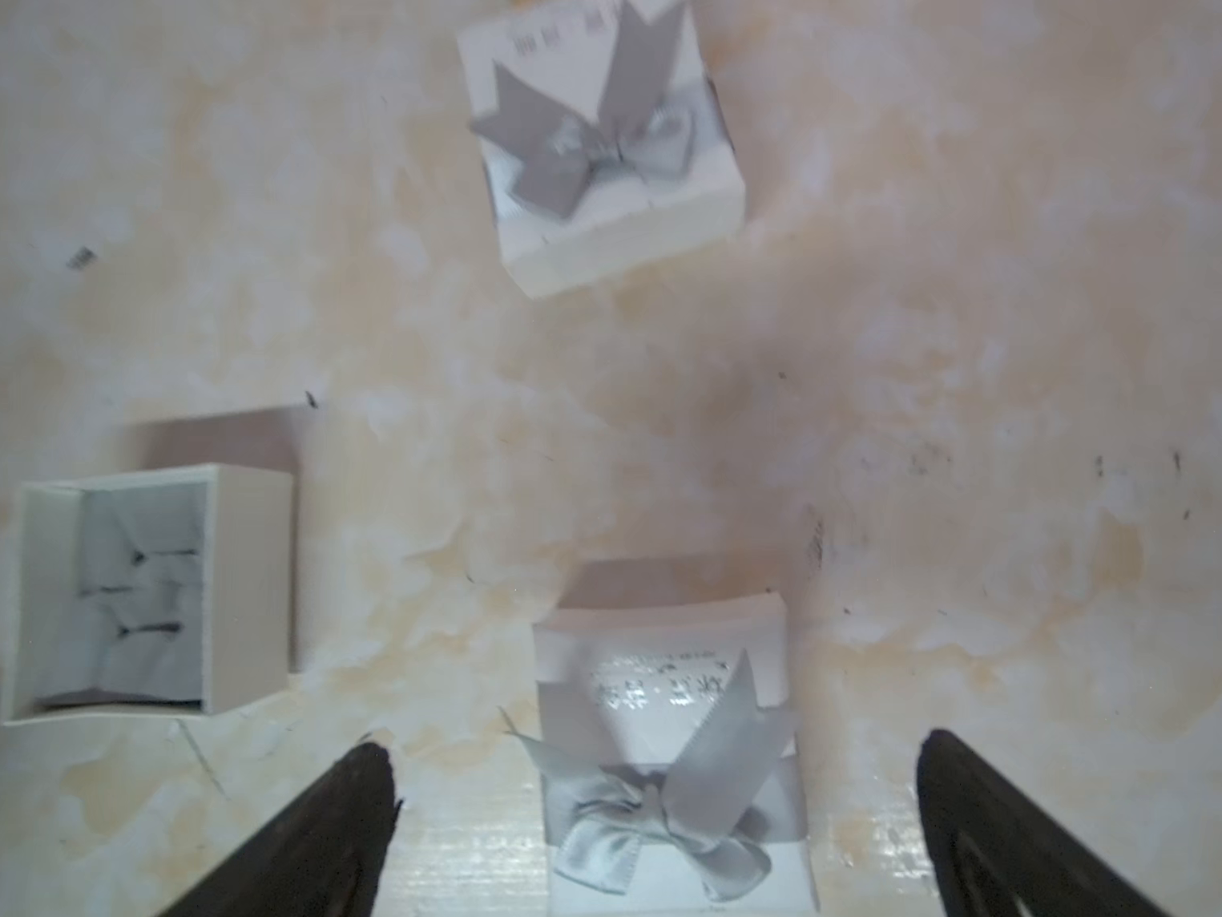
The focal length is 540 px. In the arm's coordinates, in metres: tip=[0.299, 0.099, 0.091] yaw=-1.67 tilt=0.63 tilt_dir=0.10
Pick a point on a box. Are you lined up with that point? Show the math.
Box: pixel (154, 555)
Where the gripper would land, going straight down: (688, 686)
Offset right in the image ≈ -0.211 m
Offset up in the image ≈ 0.033 m
Image right, in the arm's axes = (cos(yaw), sin(yaw)) = (cos(-1.67), sin(-1.67)) = (-0.099, -0.995)
Image up, in the arm's axes = (-sin(yaw), cos(yaw)) = (0.995, -0.099)
Move = offset right × image right + offset up × image up = -0.211 × (-0.099, -0.995) + 0.033 × (0.995, -0.099) = (0.054, 0.207) m
New position = tip + move = (0.299, 0.099) + (0.054, 0.207) = (0.353, 0.306) m
Length of the move = √(0.054² + 0.207²) = 0.214 m
Lined up (within 0.02 m)? 0.214 ≥ 0.02, so no
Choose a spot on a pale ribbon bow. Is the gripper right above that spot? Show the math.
Pale ribbon bow: pixel (725, 763)
Where the gripper would land, going straight down: (688, 686)
Offset right in the image ≈ 0.011 m
Offset up in the image ≈ -0.018 m
Image right, in the arm's axes = (cos(yaw), sin(yaw)) = (cos(-1.67), sin(-1.67)) = (-0.099, -0.995)
Image up, in the arm's axes = (-sin(yaw), cos(yaw)) = (0.995, -0.099)
Move = offset right × image right + offset up × image up = 0.011 × (-0.099, -0.995) + (-0.018) × (0.995, -0.099) = (-0.019, -0.009) m
New position = tip + move = (0.299, 0.099) + (-0.019, -0.009) = (0.280, 0.090) m
Length of the move = √((-0.019)² + (-0.009)²) = 0.021 m
Lined up (within 0.02 m)? 0.021 ≥ 0.02, so no
